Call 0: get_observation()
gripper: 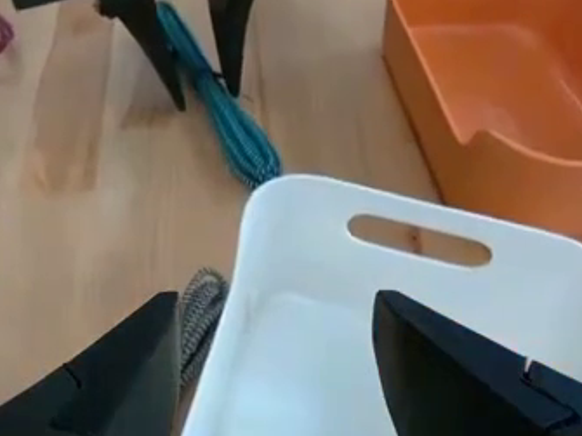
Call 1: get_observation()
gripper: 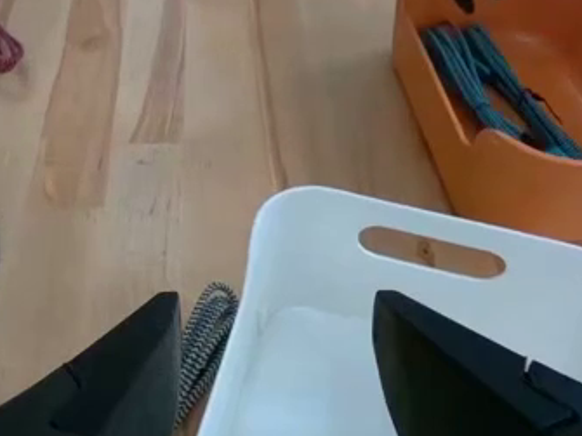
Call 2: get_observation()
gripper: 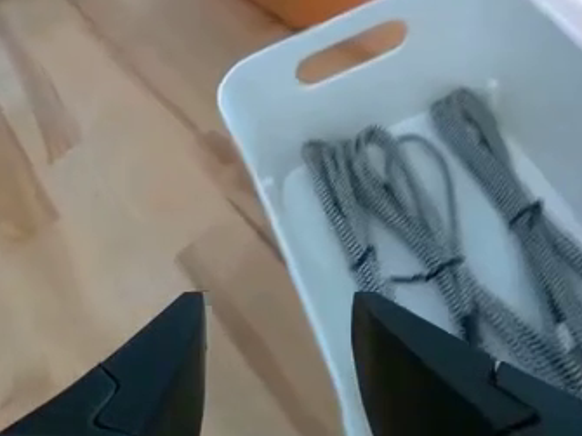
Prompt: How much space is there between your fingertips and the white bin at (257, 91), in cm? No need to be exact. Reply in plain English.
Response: The gap is 18 cm.

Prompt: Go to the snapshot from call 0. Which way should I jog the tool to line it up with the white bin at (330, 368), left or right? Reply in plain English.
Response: Confirmed: right.

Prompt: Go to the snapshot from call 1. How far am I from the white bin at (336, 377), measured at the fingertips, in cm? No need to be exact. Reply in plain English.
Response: It's 16 cm.

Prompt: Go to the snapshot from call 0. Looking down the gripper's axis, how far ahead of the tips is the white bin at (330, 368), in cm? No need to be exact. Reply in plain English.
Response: 12 cm or so.

